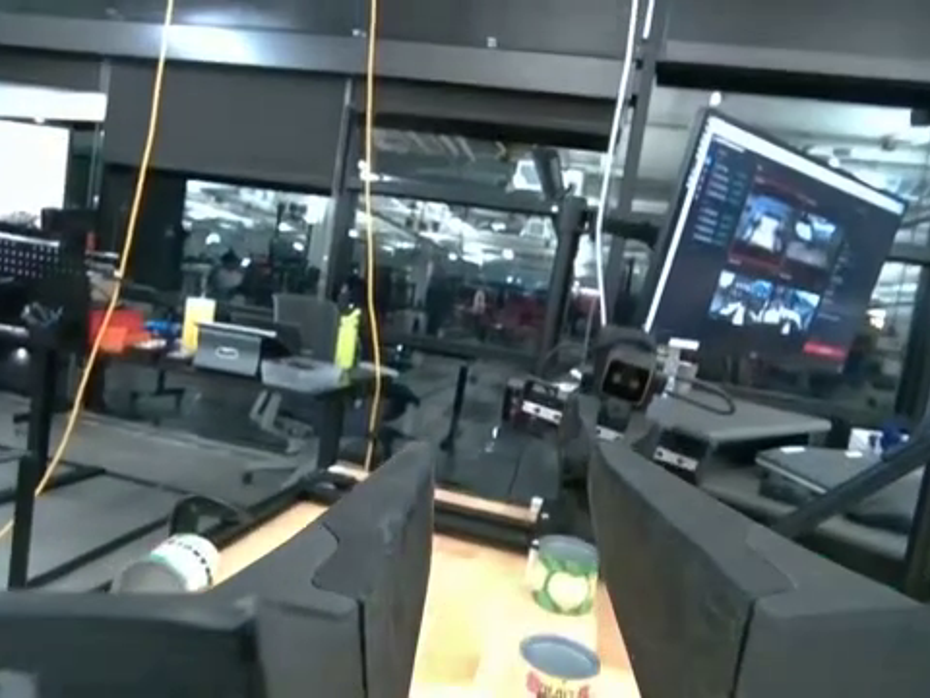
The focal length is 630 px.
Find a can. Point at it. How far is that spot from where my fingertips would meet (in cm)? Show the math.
Where the fingertips would meet: at (509, 465), depth ≈ 11.0 cm
Can: at (177, 571), depth ≈ 48.0 cm
Ahead = object depth - fingertip depth = 48.0 - 11.0 = 37.0 cm
Right of the fingertips ≈ -22.1 cm
Down from the fingertips ≈ 14.7 cm
Distance = √(ahead² + right² + down²) = √(37.0² + (-22.1)² + 14.7²) = 45.5 cm
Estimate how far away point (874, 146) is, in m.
2.797
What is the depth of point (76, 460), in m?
3.291
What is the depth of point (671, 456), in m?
0.588
